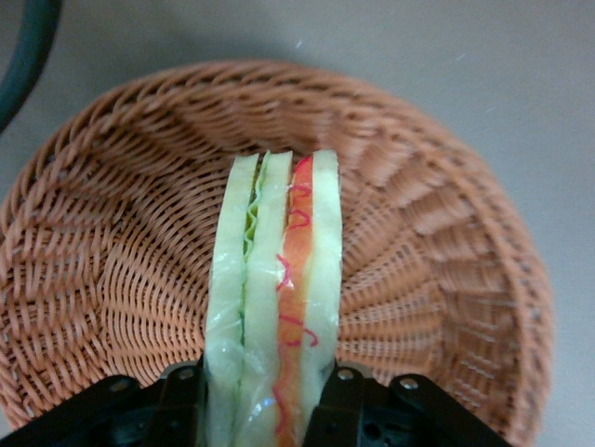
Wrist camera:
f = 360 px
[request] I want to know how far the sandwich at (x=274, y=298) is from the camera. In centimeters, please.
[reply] 13
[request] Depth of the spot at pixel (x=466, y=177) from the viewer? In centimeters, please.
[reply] 16
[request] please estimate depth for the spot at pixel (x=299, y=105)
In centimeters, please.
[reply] 16
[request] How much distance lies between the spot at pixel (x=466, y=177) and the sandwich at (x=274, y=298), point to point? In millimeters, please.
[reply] 97
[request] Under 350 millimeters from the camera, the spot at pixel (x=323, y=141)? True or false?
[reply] true
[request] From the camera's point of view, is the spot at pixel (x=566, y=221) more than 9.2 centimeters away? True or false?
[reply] true
